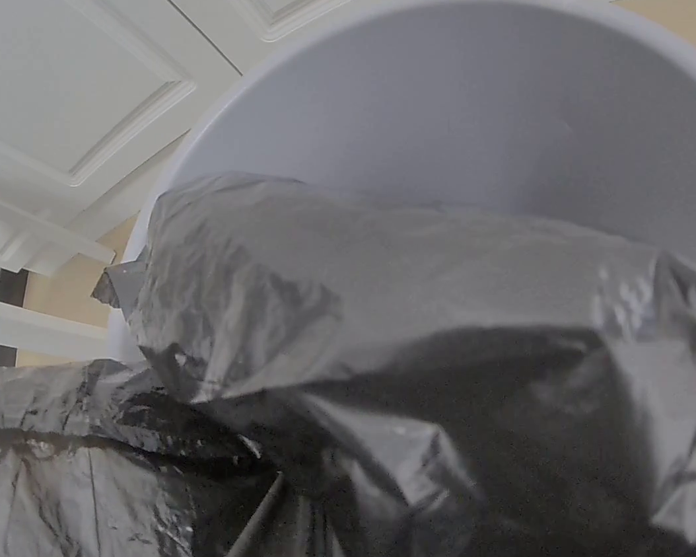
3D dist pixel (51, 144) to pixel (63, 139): 0.9 inches.
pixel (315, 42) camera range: 4.8 inches.
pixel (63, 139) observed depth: 14.5 inches.
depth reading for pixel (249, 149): 5.7 inches.
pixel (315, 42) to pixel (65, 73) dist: 15.2 inches.
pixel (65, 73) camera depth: 11.2 inches.
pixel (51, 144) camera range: 14.5 inches.
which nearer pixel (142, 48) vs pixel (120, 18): Pixel (120, 18).
